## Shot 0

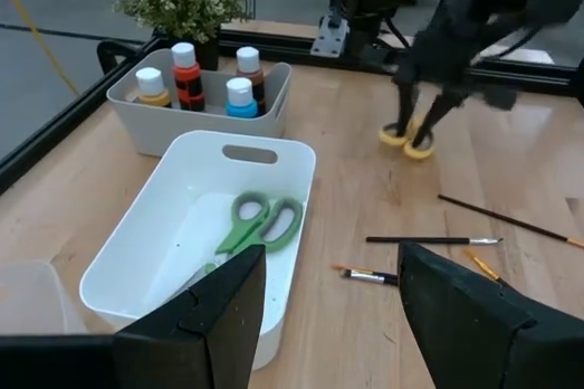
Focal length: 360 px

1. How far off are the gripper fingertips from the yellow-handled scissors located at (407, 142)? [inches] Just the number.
14.9
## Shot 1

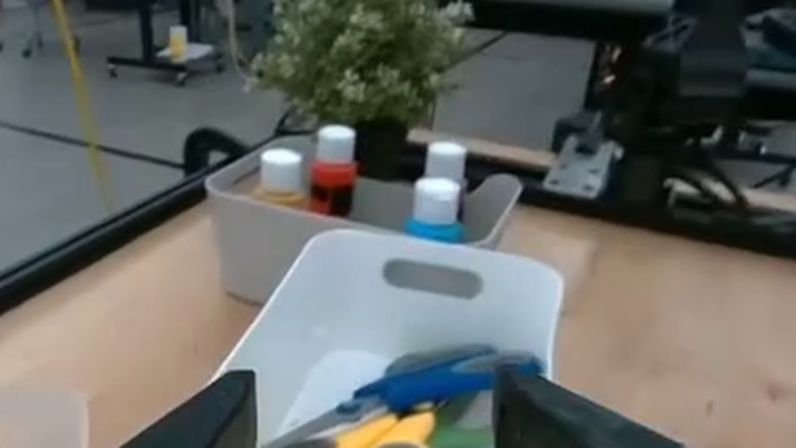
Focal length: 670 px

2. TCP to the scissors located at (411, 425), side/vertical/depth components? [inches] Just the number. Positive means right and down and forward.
[+1.4, +4.4, +6.3]
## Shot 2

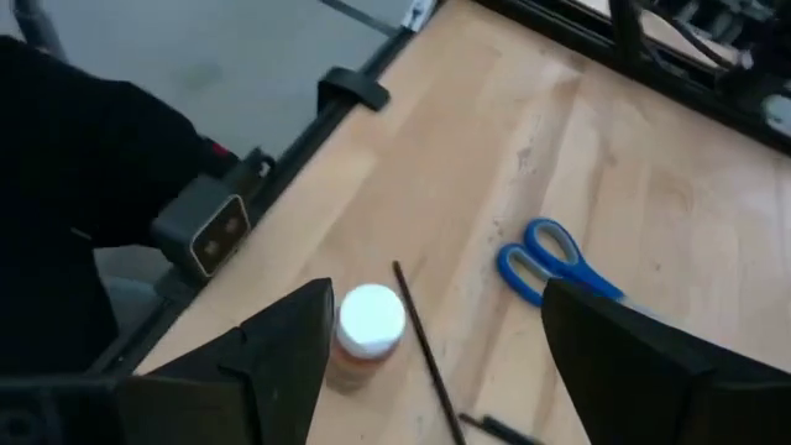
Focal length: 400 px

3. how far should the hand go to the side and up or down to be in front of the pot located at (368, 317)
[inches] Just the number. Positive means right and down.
[-0.9, +1.3]
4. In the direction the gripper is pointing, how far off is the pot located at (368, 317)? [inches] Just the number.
1.6
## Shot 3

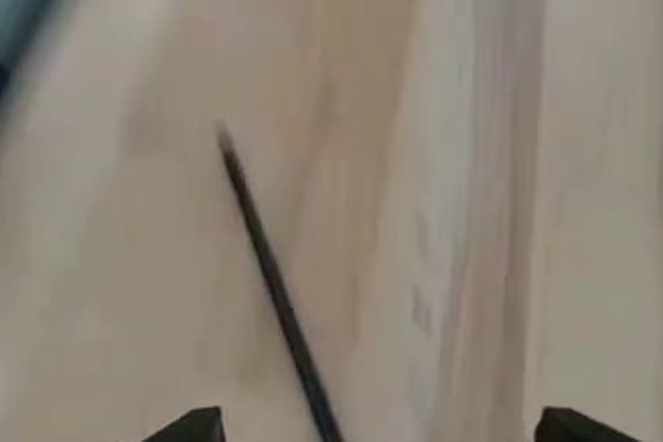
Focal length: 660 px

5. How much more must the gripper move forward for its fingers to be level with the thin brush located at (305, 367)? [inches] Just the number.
2.6
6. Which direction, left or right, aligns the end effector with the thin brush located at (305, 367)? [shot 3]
left
